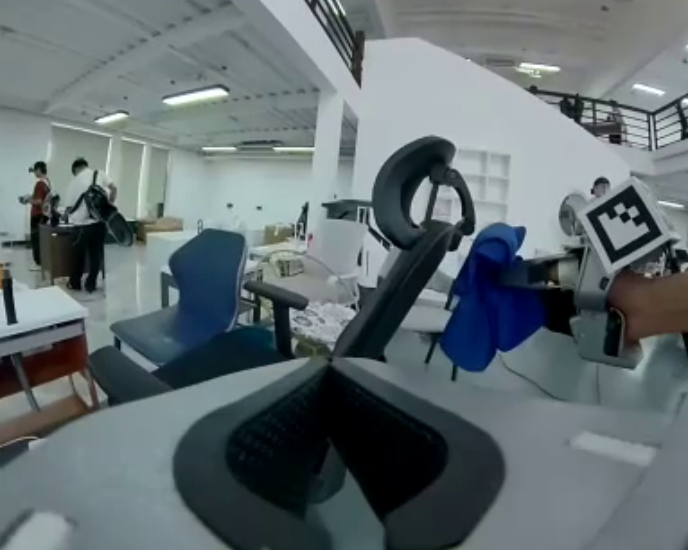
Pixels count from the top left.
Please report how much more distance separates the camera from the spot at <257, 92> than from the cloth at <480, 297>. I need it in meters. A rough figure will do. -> 2.9
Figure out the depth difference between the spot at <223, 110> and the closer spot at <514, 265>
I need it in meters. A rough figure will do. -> 3.3
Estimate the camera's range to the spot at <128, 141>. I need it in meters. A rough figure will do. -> 4.1
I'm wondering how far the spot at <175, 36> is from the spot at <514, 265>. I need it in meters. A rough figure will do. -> 3.1
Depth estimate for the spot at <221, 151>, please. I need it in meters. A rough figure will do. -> 4.9
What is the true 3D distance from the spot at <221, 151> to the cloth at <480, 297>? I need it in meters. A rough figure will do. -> 5.9
